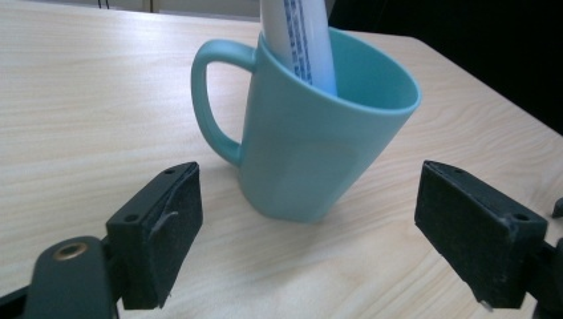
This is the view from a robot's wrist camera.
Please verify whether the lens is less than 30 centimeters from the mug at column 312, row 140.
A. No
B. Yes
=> B
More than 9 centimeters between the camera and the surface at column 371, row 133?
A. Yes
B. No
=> A
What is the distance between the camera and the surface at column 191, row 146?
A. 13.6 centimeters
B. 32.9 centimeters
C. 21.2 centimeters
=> C
